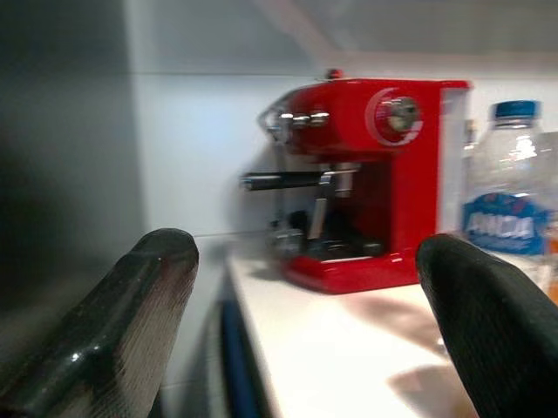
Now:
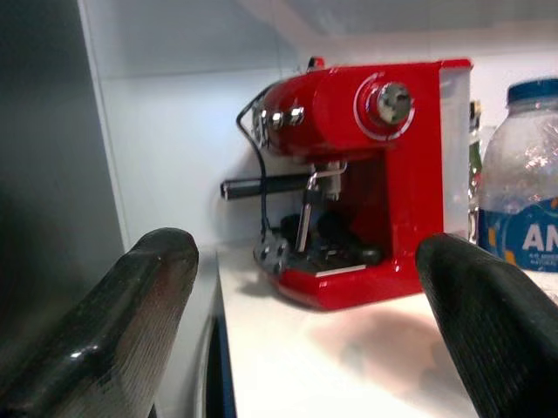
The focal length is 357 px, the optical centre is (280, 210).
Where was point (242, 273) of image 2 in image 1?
[252, 261]
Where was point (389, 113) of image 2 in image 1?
[398, 122]
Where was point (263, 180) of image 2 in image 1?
[282, 174]
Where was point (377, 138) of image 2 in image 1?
[387, 144]
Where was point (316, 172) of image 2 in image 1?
[330, 171]
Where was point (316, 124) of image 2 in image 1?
[333, 128]
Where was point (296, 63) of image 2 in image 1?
[312, 73]
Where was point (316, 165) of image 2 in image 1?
[331, 164]
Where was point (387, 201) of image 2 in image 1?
[390, 200]
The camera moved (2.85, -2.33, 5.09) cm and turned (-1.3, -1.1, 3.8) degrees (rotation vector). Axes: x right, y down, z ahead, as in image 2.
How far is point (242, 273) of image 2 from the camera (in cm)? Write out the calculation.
Same point in image 1: (252, 261)
Lens distortion: small
Without the rotation = (252, 261) rotated by (1.3, 1.1, -3.8) degrees = (262, 254)
Parallax in x = 262 - 242 = 20 px
Pixels from centre = 262 - 280 = -18 px
Depth = (focal length × move right - pixels from centre × move ahead) / parallax = (357 × 2.85 - (-18) × 5.09) / 20 = (1017.45 - (-91.62)) / 20 = 1109.07 / 20 = 55.5 cm
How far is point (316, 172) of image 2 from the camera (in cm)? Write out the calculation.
Same point in image 1: (330, 171)
Lens distortion: small
Without the rotation = (330, 171) rotated by (1.3, 1.1, -3.8) degrees = (334, 159)
Parallax in x = 334 - 316 = 18 px
Pixels from centre = 334 - 280 = 54 px
Depth = (focal length × move right - pixels from centre × move ahead) / parallax = (357 × 2.85 - 54 × 5.09) / 18 = (1017.45 - 274.86) / 18 = 742.59 / 18 = 41.3 cm
